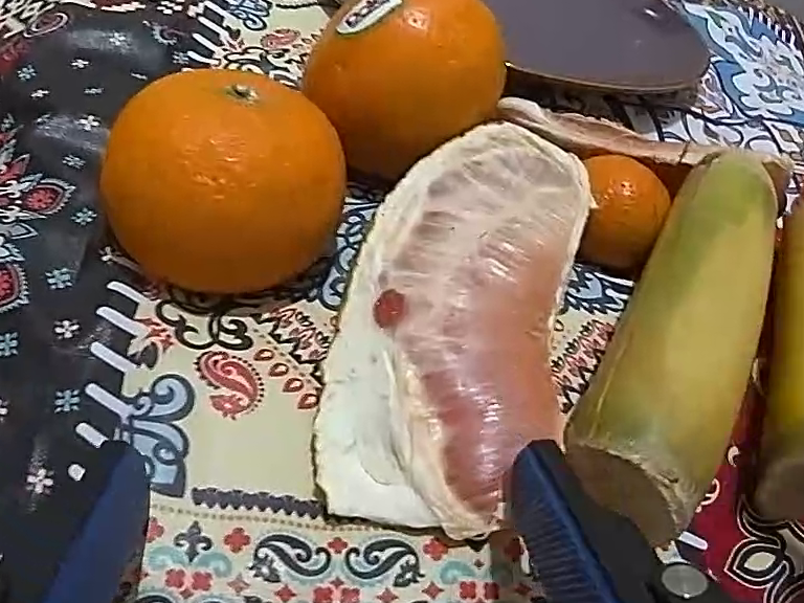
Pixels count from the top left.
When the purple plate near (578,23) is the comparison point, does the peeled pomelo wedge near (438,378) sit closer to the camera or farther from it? Closer
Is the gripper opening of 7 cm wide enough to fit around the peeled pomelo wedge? Yes
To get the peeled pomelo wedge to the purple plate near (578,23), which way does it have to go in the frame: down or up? Up
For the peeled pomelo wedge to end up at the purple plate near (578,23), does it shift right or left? Right
